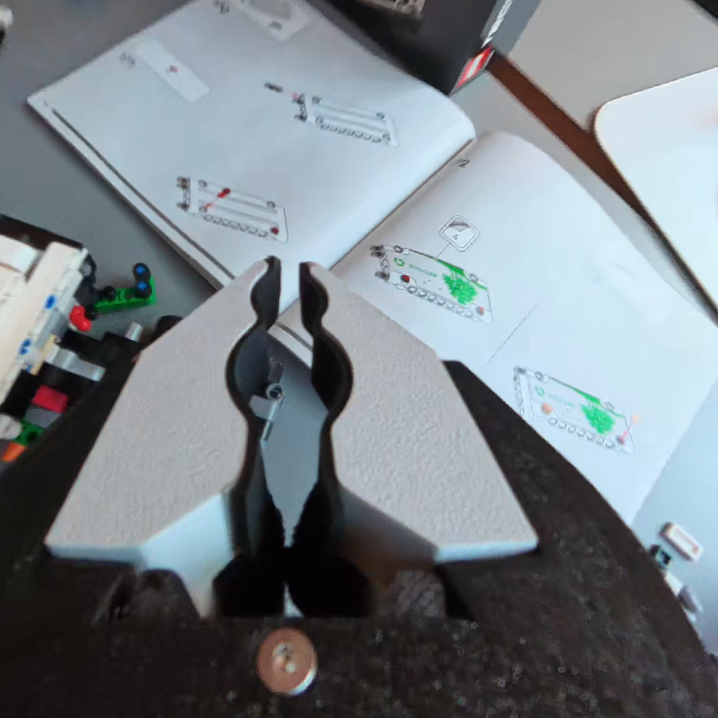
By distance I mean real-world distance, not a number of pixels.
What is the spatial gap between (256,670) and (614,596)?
0.043 meters

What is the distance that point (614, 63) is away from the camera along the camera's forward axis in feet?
1.136

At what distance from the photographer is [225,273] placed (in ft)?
0.747

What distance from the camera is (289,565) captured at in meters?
0.223

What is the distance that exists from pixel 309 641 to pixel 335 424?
0.035 meters

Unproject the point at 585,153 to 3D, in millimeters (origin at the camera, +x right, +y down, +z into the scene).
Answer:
(137, -130, 321)

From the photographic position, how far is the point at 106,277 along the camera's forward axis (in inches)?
9.26

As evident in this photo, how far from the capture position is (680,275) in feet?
1.016

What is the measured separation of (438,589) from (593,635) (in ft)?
0.055

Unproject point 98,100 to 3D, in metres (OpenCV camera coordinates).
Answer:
(-0.150, -0.148, 0.253)

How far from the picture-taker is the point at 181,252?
0.234 meters

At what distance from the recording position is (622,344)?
0.282m

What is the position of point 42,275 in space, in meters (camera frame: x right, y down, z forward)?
(-0.101, -0.027, 0.143)

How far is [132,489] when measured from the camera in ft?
0.227

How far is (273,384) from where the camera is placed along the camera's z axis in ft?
0.675

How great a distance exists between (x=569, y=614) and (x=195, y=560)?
0.153 ft
